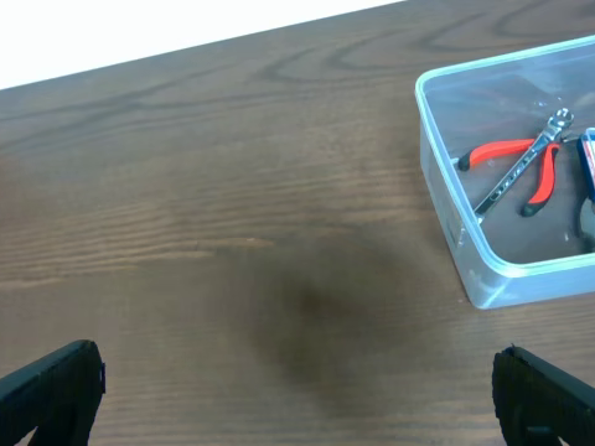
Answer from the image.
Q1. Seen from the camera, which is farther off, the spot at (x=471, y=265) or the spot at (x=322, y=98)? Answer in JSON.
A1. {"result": "spot at (x=322, y=98)"}

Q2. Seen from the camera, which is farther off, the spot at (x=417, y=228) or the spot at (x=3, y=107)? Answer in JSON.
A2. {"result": "spot at (x=3, y=107)"}

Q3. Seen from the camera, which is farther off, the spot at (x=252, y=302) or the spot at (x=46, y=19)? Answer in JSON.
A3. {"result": "spot at (x=46, y=19)"}

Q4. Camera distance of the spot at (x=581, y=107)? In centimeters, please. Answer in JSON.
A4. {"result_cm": 38.0}

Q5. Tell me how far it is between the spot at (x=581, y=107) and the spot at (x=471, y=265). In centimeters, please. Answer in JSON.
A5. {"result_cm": 23.1}

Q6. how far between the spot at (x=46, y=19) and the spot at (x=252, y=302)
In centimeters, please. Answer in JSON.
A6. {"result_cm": 47.7}

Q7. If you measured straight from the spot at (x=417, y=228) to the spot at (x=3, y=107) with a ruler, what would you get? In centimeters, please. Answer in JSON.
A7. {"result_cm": 60.0}

